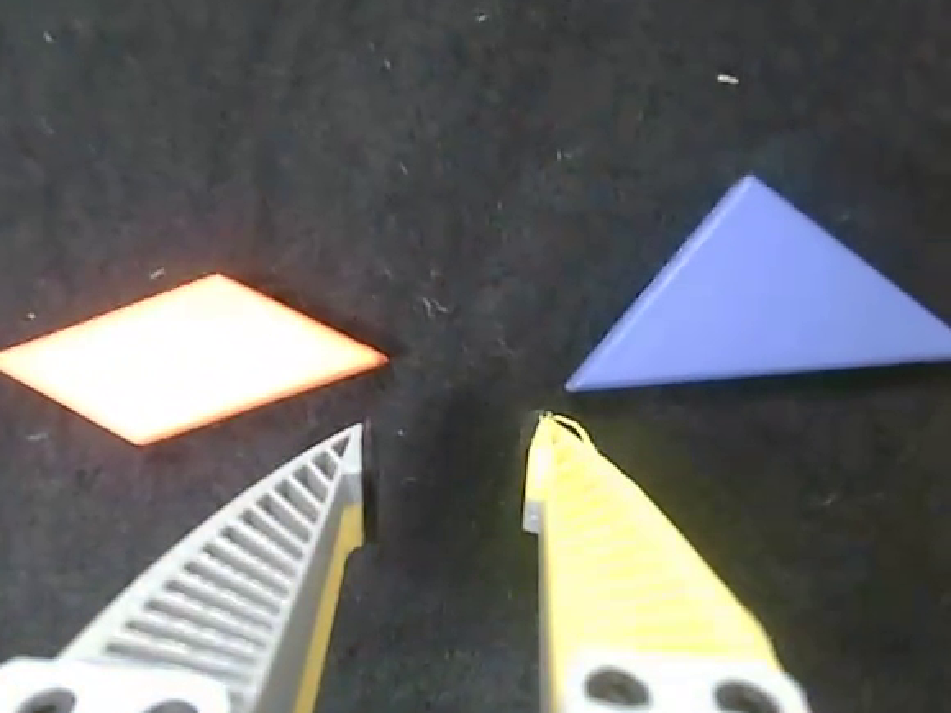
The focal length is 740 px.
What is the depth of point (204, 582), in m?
0.092
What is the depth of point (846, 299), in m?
0.126
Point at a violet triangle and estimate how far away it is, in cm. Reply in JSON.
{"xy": [771, 302], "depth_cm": 12.7}
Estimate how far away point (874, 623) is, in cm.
13.4
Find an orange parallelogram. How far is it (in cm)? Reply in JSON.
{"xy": [191, 356], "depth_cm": 15.0}
